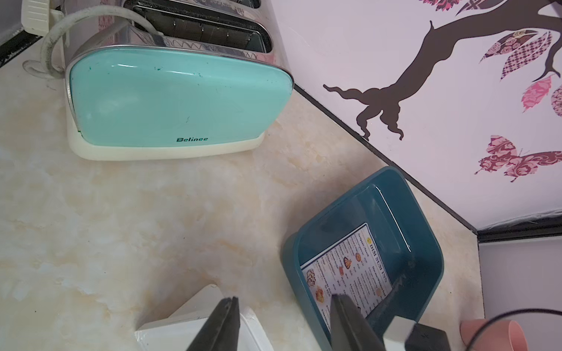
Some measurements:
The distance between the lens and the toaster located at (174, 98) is 26 centimeters.
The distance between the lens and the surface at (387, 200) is 58 centimeters.
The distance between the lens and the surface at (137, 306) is 31 centimeters.
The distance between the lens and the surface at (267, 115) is 36 centimeters.
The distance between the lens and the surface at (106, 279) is 31 centimeters.
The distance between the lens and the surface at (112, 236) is 32 centimeters.
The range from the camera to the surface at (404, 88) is 55 centimeters.
